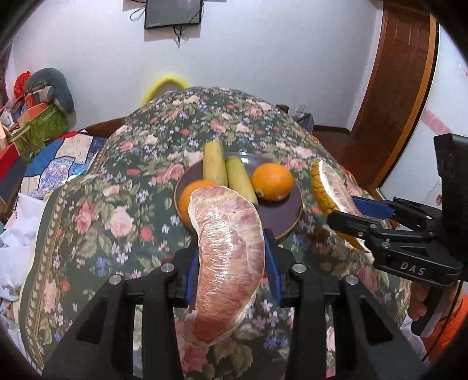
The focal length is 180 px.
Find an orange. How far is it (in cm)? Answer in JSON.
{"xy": [272, 180], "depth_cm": 24.8}
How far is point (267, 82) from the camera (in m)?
1.347
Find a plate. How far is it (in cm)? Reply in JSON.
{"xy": [281, 215], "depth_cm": 25.0}
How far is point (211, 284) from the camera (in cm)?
8.4
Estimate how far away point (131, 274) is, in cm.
16.6
